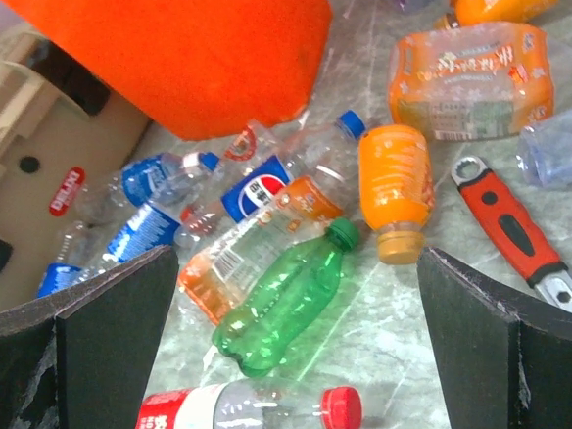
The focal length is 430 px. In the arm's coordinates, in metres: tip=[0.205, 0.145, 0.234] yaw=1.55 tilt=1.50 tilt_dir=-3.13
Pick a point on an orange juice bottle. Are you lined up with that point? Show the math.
Orange juice bottle: pixel (396, 175)
Where the gripper would land if it went straight down: (454, 385)
Error right in the image ≈ -0.004 m
Error up in the image ≈ 0.154 m
Image right, in the arm's axes = (cos(yaw), sin(yaw)) = (cos(1.55), sin(1.55)) = (0.021, 1.000)
Image up, in the arm's axes = (-sin(yaw), cos(yaw)) = (-1.000, 0.021)
Move = error right · image right + error up · image up = -0.004 · (0.021, 1.000) + 0.154 · (-1.000, 0.021) = (-0.154, -0.001) m
Target = tip + move = (0.205, 0.145) + (-0.154, -0.001) = (0.051, 0.144) m
Distance to move = √((-0.154)² + (-0.001)²) = 0.154 m
Lined up (within 0.02 m)? 0.154 ≥ 0.02, so no
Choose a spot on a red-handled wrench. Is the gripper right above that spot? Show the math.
Red-handled wrench: pixel (500, 214)
Where the gripper would land if it went straight down: (454, 385)
Error right in the image ≈ 0.063 m
Error up in the image ≈ 0.121 m
Image right, in the arm's axes = (cos(yaw), sin(yaw)) = (cos(1.55), sin(1.55)) = (0.021, 1.000)
Image up, in the arm's axes = (-sin(yaw), cos(yaw)) = (-1.000, 0.021)
Move = error right · image right + error up · image up = 0.063 · (0.021, 1.000) + 0.121 · (-1.000, 0.021) = (-0.120, 0.066) m
Target = tip + move = (0.205, 0.145) + (-0.120, 0.066) = (0.085, 0.211) m
Distance to move = √((-0.120)² + 0.066²) = 0.137 m
Lined up (within 0.02 m)? 0.137 ≥ 0.02, so no
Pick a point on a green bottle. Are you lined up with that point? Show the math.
Green bottle: pixel (295, 290)
Where the gripper would land if it went straight down: (454, 385)
Error right in the image ≈ -0.108 m
Error up in the image ≈ 0.078 m
Image right, in the arm's axes = (cos(yaw), sin(yaw)) = (cos(1.55), sin(1.55)) = (0.021, 1.000)
Image up, in the arm's axes = (-sin(yaw), cos(yaw)) = (-1.000, 0.021)
Move = error right · image right + error up · image up = -0.108 · (0.021, 1.000) + 0.078 · (-1.000, 0.021) = (-0.080, -0.106) m
Target = tip + move = (0.205, 0.145) + (-0.080, -0.106) = (0.125, 0.039) m
Distance to move = √((-0.080)² + (-0.106)²) = 0.133 m
Lined up (within 0.02 m)? 0.133 ≥ 0.02, so no
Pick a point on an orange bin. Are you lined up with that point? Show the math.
Orange bin: pixel (200, 40)
Where the gripper would land if it went straight down: (454, 385)
Error right in the image ≈ -0.165 m
Error up in the image ≈ 0.330 m
Image right, in the arm's axes = (cos(yaw), sin(yaw)) = (cos(1.55), sin(1.55)) = (0.021, 1.000)
Image up, in the arm's axes = (-sin(yaw), cos(yaw)) = (-1.000, 0.021)
Move = error right · image right + error up · image up = -0.165 · (0.021, 1.000) + 0.330 · (-1.000, 0.021) = (-0.333, -0.158) m
Target = tip + move = (0.205, 0.145) + (-0.333, -0.158) = (-0.128, -0.013) m
Distance to move = √((-0.333)² + (-0.158)²) = 0.369 m
Lined up (within 0.02 m)? 0.369 ≥ 0.02, so no
